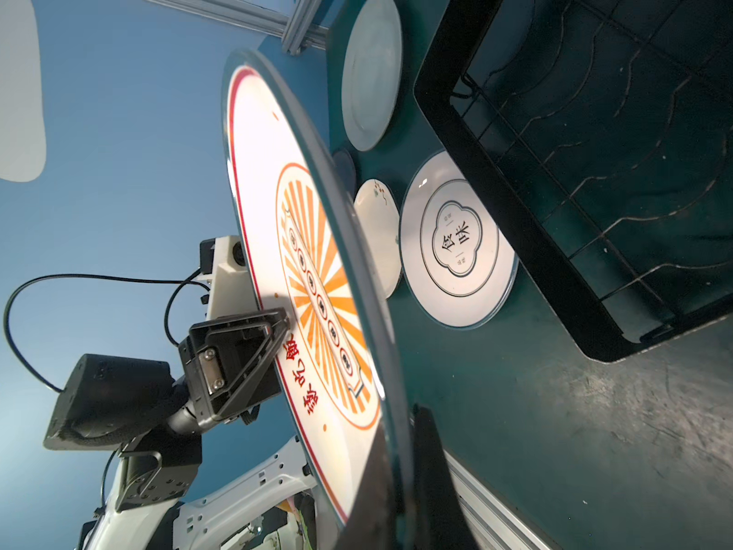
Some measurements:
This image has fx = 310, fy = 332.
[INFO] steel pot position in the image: Not found
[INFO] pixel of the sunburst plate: column 314, row 285
